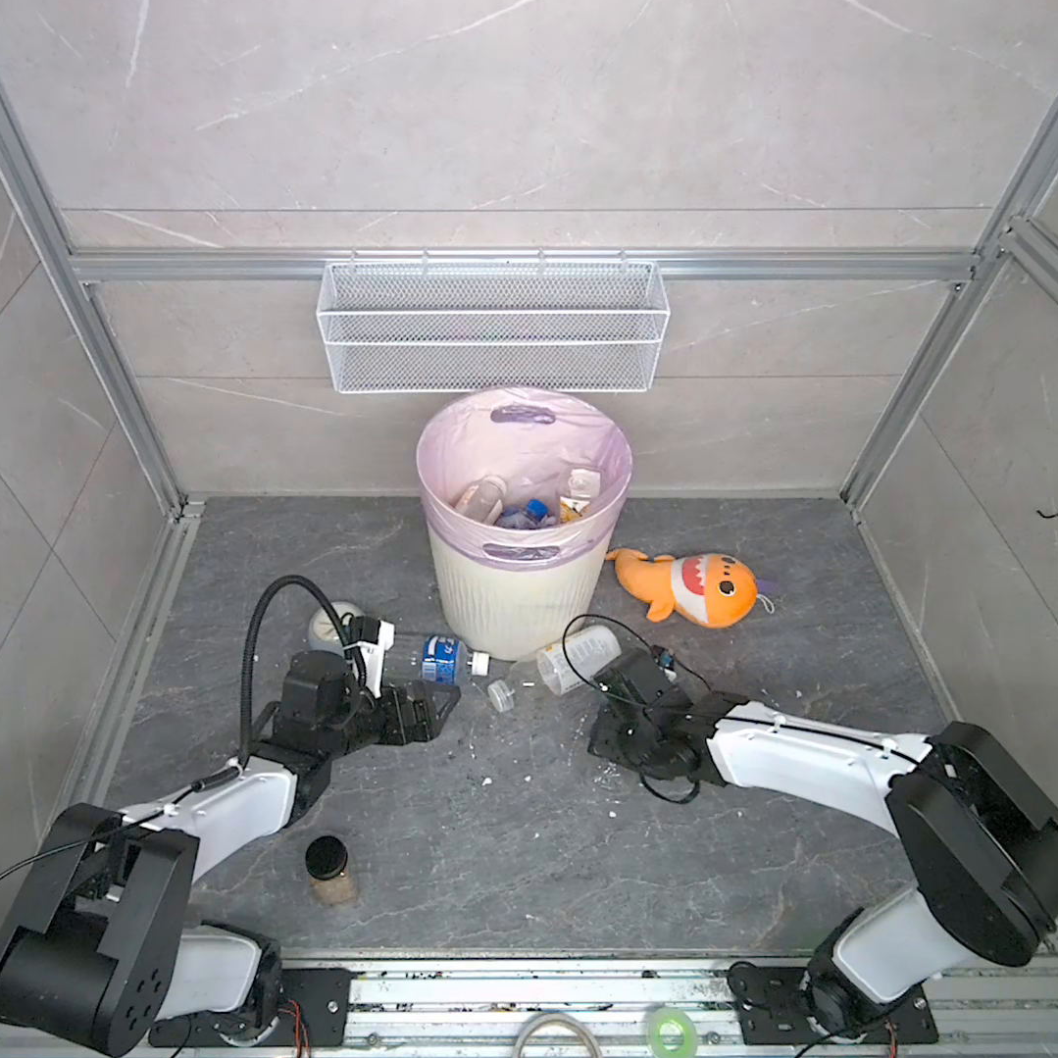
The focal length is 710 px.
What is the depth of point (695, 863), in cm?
85.4
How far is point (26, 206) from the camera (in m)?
0.849
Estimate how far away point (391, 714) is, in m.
0.791
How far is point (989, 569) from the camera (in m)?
0.961
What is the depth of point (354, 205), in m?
0.887
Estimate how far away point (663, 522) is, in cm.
119.9
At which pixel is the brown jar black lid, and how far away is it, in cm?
(327, 861), 75.8 cm
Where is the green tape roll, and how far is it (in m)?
(682, 1054), 0.722 m
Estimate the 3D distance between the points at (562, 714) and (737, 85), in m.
0.773
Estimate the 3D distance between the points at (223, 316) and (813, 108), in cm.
78.2
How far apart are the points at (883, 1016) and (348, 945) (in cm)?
53.1
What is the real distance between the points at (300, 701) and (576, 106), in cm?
71.3
